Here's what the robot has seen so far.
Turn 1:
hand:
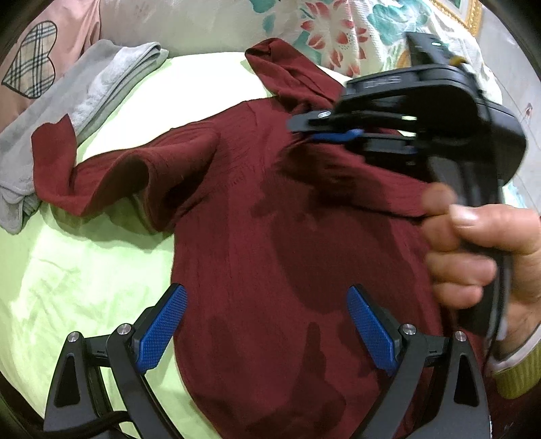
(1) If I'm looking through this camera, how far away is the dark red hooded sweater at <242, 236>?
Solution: 169 millimeters
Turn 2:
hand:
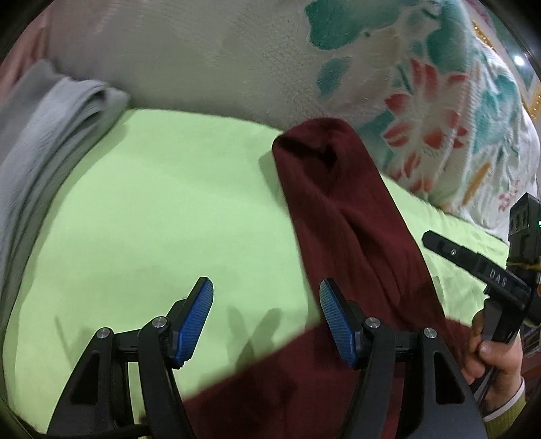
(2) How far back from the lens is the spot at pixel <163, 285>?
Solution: 130 millimeters
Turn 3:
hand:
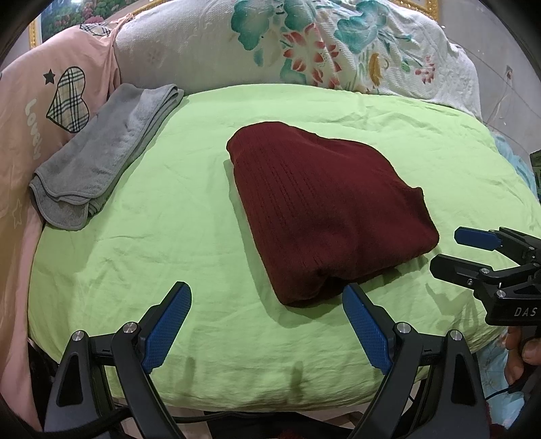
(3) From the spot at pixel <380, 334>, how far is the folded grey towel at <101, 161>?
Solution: 492 millimeters
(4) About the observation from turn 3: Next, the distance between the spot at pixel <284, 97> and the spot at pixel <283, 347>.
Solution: 561 millimeters
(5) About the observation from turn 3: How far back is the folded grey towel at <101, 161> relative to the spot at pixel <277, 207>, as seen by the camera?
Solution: 124 millimeters
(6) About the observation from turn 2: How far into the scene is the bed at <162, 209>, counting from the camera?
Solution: 151 millimeters
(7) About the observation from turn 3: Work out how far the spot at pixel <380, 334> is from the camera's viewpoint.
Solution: 68 millimeters
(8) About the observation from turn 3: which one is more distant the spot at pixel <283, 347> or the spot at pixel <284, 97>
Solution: The spot at pixel <284, 97>
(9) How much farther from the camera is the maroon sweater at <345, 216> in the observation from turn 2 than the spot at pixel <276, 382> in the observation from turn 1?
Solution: 57 millimeters
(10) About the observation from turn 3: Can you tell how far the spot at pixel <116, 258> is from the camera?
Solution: 234 millimeters
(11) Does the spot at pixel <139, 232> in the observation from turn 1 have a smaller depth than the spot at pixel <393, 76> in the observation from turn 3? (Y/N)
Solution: Y
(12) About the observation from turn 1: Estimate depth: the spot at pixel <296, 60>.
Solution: 333 millimeters
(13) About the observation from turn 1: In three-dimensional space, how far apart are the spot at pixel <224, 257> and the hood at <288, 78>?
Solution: 332 millimeters
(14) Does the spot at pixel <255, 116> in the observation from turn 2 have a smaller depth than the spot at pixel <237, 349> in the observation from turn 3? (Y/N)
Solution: N
